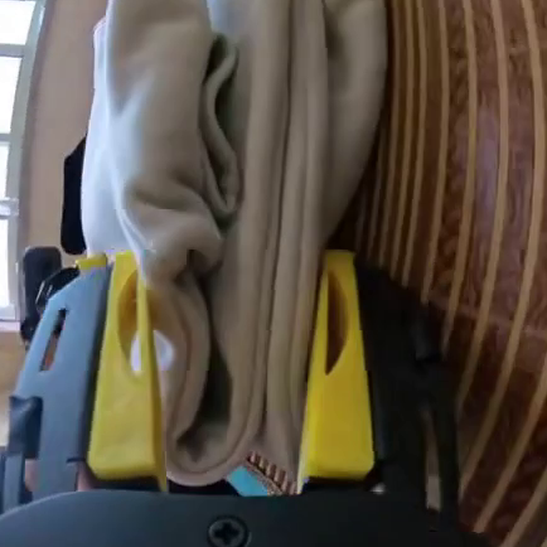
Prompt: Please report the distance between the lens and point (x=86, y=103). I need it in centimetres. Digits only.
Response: 120.6

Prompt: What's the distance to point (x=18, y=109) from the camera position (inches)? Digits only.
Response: 47.0

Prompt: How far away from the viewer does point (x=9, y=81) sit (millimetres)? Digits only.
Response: 1189

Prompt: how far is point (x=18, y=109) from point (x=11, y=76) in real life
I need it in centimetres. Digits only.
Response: 20.9

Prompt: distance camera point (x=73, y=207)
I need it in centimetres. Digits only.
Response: 70.5

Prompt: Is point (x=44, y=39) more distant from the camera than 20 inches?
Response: yes

